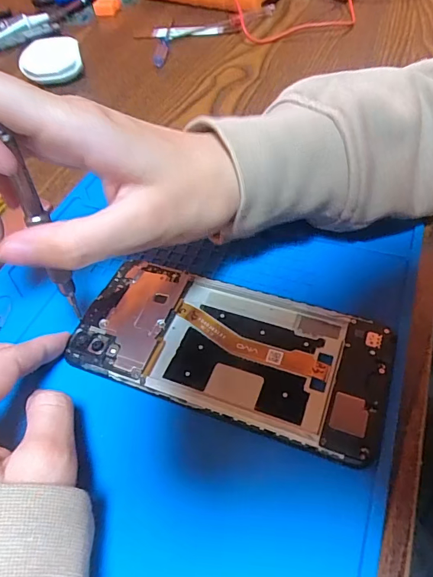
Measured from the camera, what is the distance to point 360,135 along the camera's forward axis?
0.696ft

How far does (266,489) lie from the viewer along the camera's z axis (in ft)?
0.566

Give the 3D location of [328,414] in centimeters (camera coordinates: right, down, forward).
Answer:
(4.7, 5.3, 18.0)

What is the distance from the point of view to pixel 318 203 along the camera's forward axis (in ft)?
0.714

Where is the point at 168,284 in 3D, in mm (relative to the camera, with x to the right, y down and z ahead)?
(-26, -2, 228)

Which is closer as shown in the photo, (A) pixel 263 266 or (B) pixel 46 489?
(B) pixel 46 489

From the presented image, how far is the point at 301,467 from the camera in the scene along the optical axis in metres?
0.175

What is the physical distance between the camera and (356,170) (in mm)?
216

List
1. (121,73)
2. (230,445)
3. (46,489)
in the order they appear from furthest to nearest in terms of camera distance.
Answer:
(121,73)
(230,445)
(46,489)

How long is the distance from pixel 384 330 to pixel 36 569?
0.549ft

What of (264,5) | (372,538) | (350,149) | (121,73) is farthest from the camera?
(264,5)

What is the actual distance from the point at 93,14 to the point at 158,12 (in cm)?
8.0

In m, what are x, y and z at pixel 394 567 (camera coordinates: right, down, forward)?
(0.064, 0.100, 0.152)

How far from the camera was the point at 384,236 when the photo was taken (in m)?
0.253

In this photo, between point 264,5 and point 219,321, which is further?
point 264,5

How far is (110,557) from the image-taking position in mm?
156

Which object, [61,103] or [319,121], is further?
[319,121]

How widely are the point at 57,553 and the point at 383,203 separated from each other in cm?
21.0

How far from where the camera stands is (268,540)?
0.533 ft

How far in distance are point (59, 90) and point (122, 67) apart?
67 mm

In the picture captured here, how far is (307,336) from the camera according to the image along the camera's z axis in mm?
209

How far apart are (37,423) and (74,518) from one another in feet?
0.126

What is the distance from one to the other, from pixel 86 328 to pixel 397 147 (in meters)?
0.188
